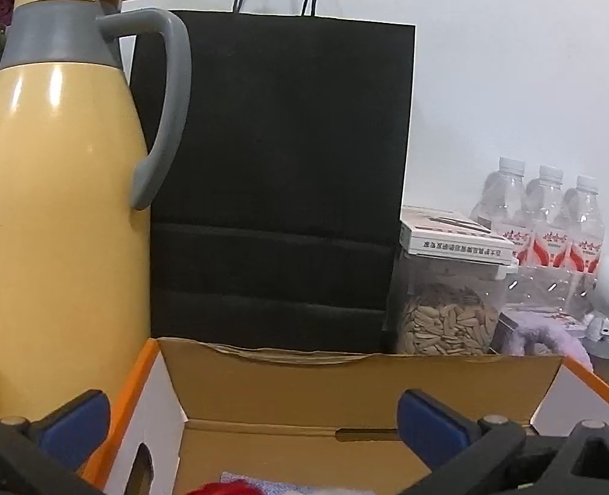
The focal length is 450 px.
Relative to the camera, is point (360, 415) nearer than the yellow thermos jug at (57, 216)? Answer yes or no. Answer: No.
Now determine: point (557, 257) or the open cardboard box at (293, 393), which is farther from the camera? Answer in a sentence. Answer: Point (557, 257) lies farther out.
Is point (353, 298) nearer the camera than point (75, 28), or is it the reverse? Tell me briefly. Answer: Point (75, 28).
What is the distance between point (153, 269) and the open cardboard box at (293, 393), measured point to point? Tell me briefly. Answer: Best guess: 18.2 cm.
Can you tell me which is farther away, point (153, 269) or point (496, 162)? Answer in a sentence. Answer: Point (496, 162) is further away.
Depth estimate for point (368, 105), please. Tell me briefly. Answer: Maybe 37.6 cm.
